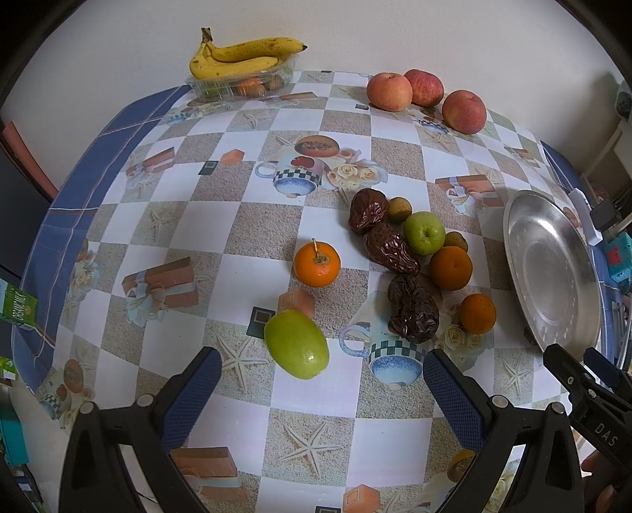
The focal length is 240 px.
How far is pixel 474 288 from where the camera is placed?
20.4 centimetres

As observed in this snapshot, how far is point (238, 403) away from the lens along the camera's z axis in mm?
166

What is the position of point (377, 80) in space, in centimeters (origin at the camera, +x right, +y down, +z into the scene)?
(8.5, -29.3, 26.5)

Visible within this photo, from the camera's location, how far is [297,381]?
174mm

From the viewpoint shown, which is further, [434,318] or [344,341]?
[344,341]

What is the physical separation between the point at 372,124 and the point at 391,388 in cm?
31.7

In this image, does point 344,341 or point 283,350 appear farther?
point 344,341

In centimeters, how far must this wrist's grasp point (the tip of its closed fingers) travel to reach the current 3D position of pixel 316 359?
2.8

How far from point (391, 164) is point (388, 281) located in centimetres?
14.7

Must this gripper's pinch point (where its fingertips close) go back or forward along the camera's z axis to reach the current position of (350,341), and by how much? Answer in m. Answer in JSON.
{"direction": "forward", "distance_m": 0.055}

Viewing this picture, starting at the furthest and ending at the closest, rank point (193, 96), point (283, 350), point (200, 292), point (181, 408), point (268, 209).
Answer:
point (193, 96)
point (268, 209)
point (200, 292)
point (283, 350)
point (181, 408)

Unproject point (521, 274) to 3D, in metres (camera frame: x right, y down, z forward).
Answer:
(0.232, -0.004, 0.208)

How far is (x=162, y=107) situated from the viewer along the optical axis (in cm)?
33.8

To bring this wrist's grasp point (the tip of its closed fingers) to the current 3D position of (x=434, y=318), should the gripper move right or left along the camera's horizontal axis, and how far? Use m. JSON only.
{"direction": "right", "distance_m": 0.085}

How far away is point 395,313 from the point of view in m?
0.179

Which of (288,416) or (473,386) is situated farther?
(288,416)

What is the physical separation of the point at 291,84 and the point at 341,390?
1.580ft

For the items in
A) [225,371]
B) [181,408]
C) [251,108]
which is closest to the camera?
[181,408]

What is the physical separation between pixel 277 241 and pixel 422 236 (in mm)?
126

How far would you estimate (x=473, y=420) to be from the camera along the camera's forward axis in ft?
0.198

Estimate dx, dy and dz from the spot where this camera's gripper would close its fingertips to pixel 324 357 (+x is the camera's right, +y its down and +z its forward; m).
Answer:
(0.003, 0.018, 0.024)

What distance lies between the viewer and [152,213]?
0.231 meters

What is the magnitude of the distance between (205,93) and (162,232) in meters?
0.304

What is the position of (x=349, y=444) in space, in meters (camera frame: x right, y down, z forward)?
(0.023, 0.129, 0.155)

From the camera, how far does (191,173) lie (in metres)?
0.251

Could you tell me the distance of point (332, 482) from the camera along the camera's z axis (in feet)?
0.463
